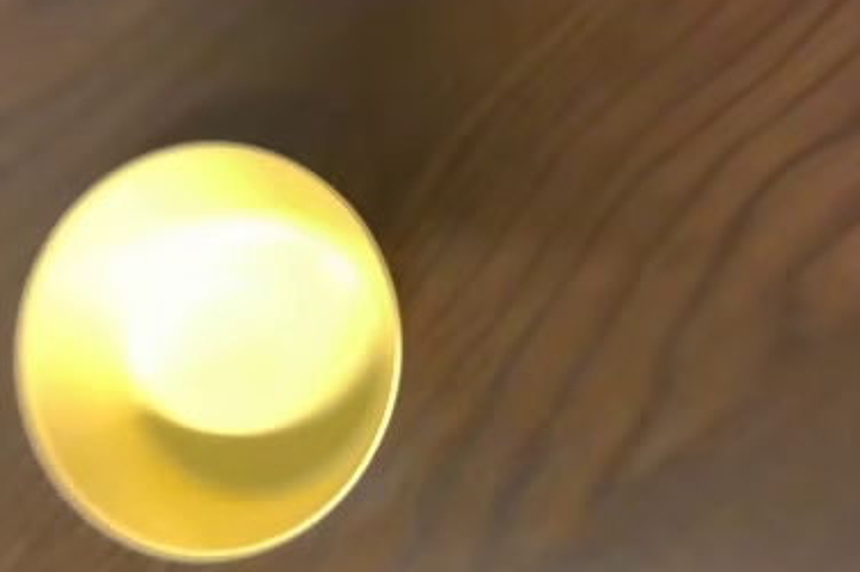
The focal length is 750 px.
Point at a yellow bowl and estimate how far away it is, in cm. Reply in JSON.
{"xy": [213, 339], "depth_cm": 25.5}
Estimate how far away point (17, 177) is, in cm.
28.1
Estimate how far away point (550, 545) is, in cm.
22.7
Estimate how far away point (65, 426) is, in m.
0.230
